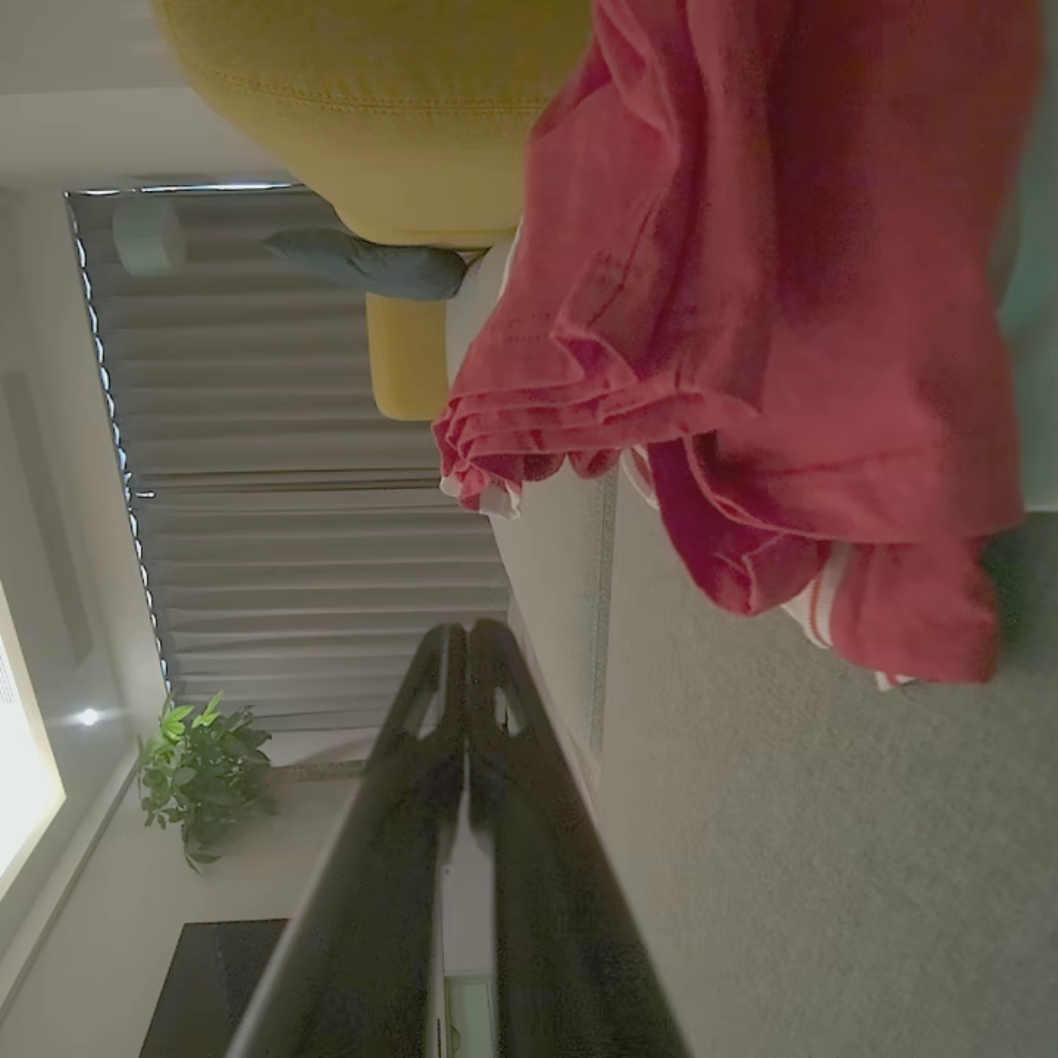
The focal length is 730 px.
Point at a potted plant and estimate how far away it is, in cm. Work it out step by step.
Position in the image: (204, 770)
Endpoints: (148, 814), (255, 729)
Size in the image = √((255 - 148)² + (814 - 729)²) = 137 px
Real size ≈ 64.9 cm
Depth = focal length · real size / size in the image = 730 · 64.9 / 137 = 345.8 cm
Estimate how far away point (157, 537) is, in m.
3.973
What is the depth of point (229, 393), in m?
3.698
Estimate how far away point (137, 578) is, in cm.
405.0
